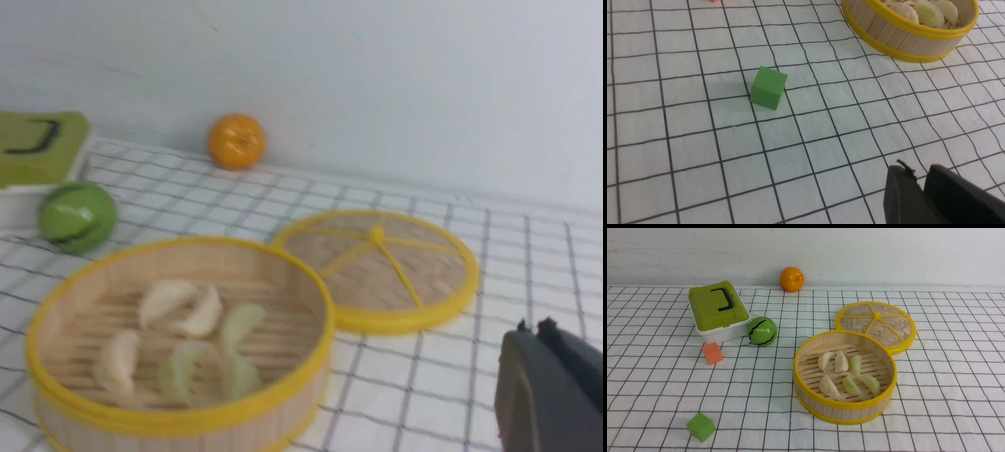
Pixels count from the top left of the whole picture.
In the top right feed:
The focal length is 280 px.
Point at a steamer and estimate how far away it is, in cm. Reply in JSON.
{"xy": [905, 40], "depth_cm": 43.1}
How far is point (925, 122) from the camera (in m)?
0.421
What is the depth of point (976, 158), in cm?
40.8
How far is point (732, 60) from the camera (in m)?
0.392
